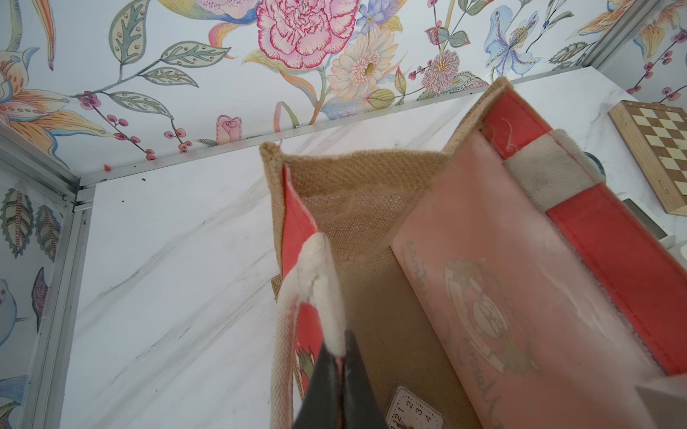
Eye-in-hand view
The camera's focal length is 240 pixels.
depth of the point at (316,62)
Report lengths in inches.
15.6 in

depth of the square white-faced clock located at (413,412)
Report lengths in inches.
9.9 in

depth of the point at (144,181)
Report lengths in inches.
15.2 in

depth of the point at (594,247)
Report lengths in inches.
5.6 in

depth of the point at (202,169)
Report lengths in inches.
15.9 in

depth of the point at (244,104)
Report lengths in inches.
15.9 in

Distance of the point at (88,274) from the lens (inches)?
12.5 in

